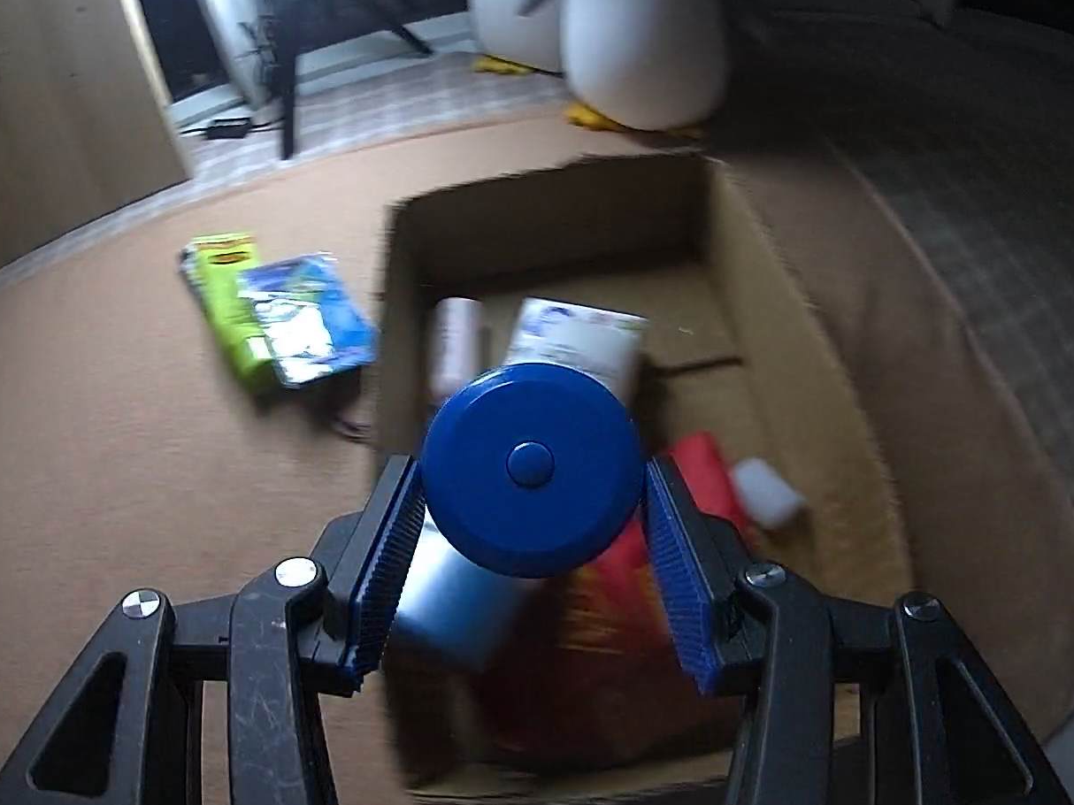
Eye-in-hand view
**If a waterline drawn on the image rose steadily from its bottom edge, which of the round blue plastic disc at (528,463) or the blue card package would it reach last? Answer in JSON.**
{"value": "the blue card package"}

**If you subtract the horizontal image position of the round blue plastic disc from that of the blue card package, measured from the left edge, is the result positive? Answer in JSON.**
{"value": "no"}

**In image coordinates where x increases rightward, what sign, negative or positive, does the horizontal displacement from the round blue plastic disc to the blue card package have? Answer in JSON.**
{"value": "negative"}

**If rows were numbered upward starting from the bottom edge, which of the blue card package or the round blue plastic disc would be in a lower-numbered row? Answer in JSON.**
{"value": "the round blue plastic disc"}

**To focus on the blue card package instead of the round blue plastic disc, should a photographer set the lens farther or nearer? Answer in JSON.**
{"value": "farther"}

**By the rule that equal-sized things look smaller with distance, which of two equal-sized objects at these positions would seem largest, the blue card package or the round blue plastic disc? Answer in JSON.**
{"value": "the round blue plastic disc"}

